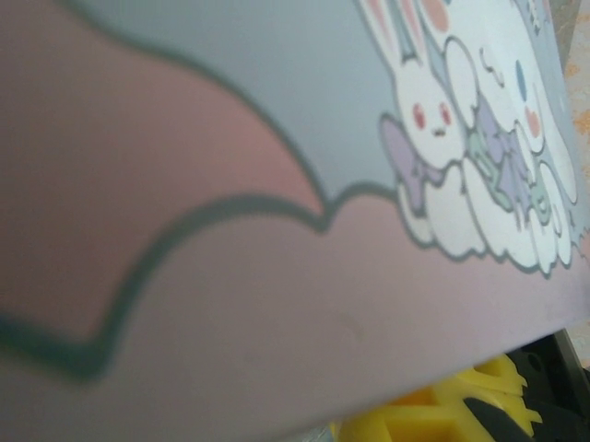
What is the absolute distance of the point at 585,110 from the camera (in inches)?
20.01

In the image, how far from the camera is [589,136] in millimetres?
510
